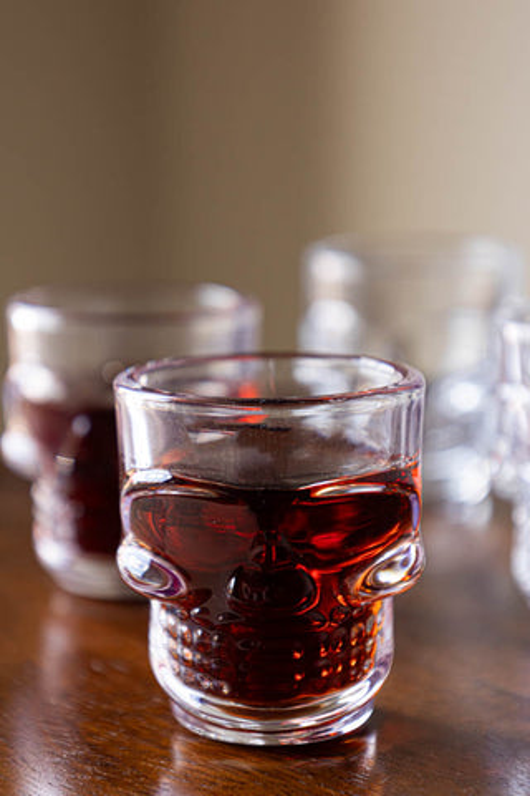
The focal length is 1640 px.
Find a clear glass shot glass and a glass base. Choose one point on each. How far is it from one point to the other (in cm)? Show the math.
Clear glass shot glass: at (270, 533), depth ≈ 25.7 cm
Glass base: at (272, 715), depth ≈ 26.5 cm
Difference in the image plane ≈ 3.0 cm
Depth difference = 26.5 - 25.7 = 0.8 cm
Straight-line distance = √(difference in the image plane² + depth difference²) = √(3.0² + 0.8²) = 3.1 cm
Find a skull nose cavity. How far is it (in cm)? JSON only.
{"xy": [272, 591], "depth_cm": 25.9}
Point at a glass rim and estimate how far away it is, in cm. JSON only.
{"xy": [257, 402], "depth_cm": 25.3}
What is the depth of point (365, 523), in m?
0.261
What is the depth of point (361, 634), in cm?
26.9
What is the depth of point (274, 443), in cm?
25.9
